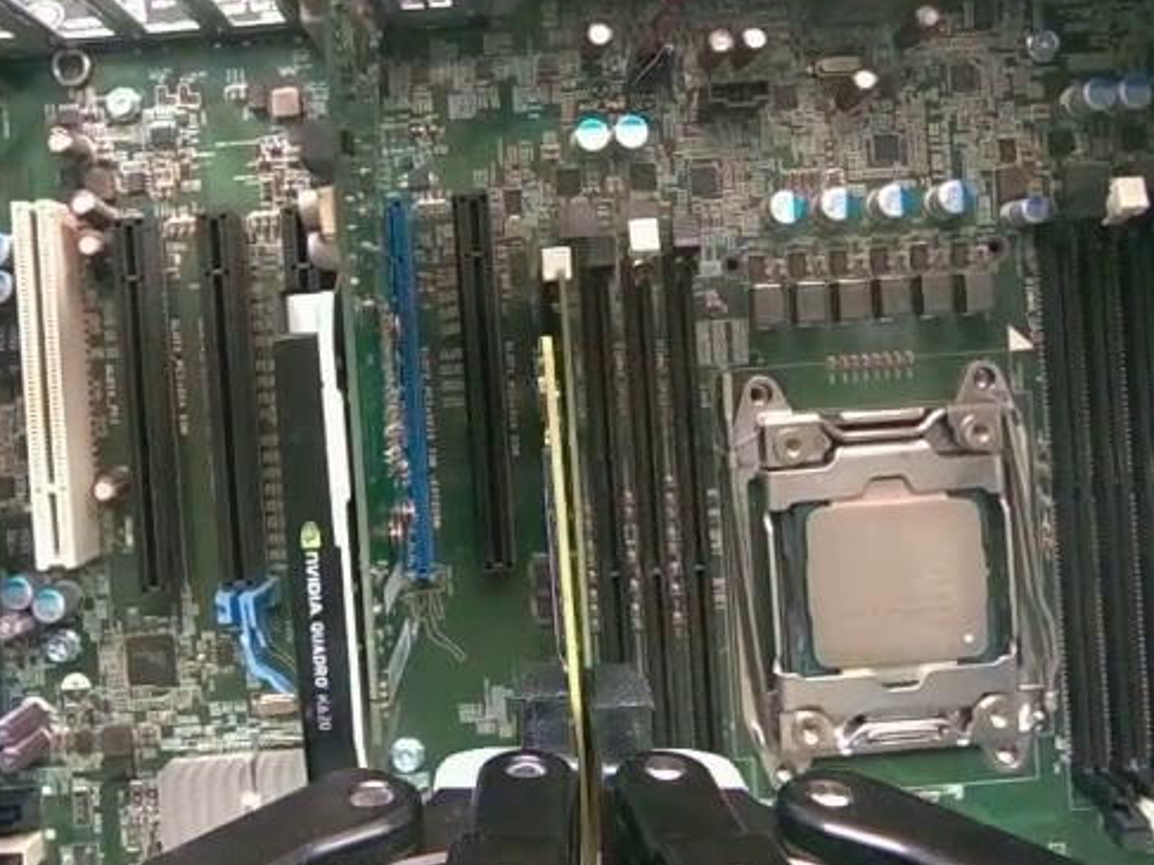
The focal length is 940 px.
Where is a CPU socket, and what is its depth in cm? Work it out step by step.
Location: (887, 569)
Endpoints: (880, 412), (900, 750)
Span in pixels = √((900 − 880)² + (750 − 412)²) = 339 px
Real span ≈ 8.3 cm
Distance from the camera = focal length × real span ÷ span in pixels = 940 × 8.3 ÷ 339 = 23.0 cm
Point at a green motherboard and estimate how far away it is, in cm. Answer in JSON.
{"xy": [460, 171], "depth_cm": 23.2}
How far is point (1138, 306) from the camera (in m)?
0.229
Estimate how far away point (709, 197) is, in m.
0.232
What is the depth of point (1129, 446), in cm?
23.3
